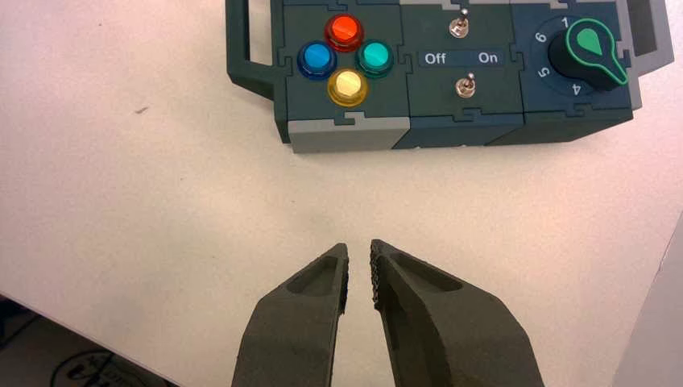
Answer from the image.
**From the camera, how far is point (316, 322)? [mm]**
It's about 74 mm away.

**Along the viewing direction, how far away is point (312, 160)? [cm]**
Roughly 35.3 cm from the viewpoint.

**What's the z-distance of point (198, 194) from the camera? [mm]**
Point (198, 194) sits about 341 mm away.

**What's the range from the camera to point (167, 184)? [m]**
0.340 m.

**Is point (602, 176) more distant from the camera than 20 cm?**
Yes.

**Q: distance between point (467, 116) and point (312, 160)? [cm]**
My estimate is 15.5 cm.

